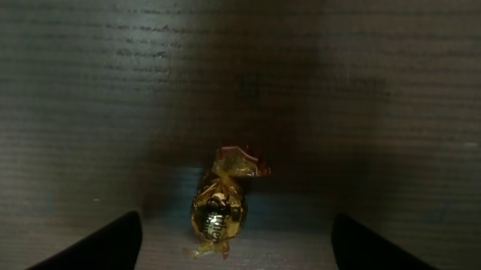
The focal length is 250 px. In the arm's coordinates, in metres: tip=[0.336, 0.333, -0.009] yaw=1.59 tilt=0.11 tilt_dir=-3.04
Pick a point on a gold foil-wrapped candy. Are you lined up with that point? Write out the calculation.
Gold foil-wrapped candy: pixel (219, 204)
Going straight down, the gripper lands at: (239, 212)
Gap right in the picture ≈ -0.007 m
Gap up in the picture ≈ 0.011 m
Picture right, in the arm's axes = (cos(yaw), sin(yaw)) = (cos(1.59), sin(1.59)) = (-0.019, 1.000)
Picture up, in the arm's axes = (-sin(yaw), cos(yaw)) = (-1.000, -0.019)
Move = gap right × picture right + gap up × picture up = -0.007 × (-0.019, 1.000) + 0.011 × (-1.000, -0.019) = (-0.011, -0.007) m
New position = tip + move = (0.336, 0.333) + (-0.011, -0.007) = (0.325, 0.326) m
Length of the move = √((-0.011)² + (-0.007)²) = 0.013 m
Lined up (within 0.02 m)? 0.013 < 0.02, so yes
